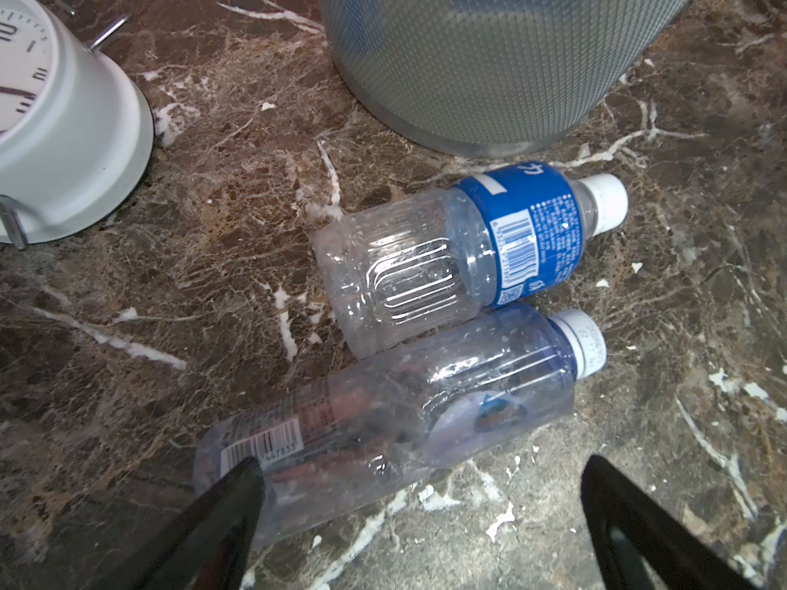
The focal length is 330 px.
Input: If a spotlight sweeping sideways lit the blue-labelled bottle at pixel column 424, row 259 first and then the white clock, which way was it moving, left or right?
Output: left
Input: For an observer opposite the camera and looking at it, does the white clock appear to the left of the blue-labelled bottle at pixel column 424, row 259?
Output: no
